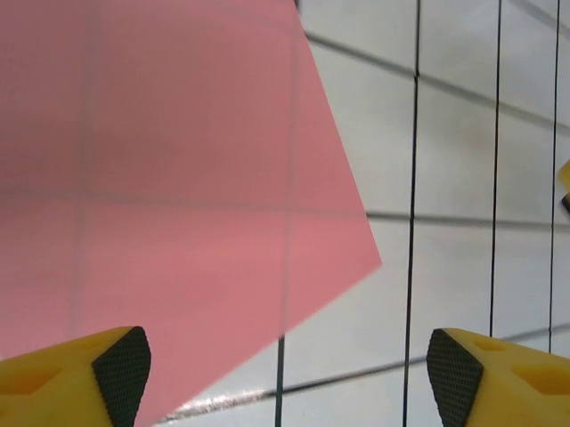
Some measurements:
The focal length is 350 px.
Given pixel 127,203 and pixel 329,52, the farther one from the lens is pixel 329,52.
The distance from the camera to pixel 94,381 comes out to 6.9 centimeters.
From where the picture was taken, pixel 244,313 is about 18.2 centimeters away.
Of the pair pixel 94,59 and pixel 391,357, the one farther out is pixel 391,357.
From the lens, pixel 269,107 is about 18.9 centimeters away.
The straight-line distance between pixel 269,107 and pixel 244,313 is 11.0 centimeters.
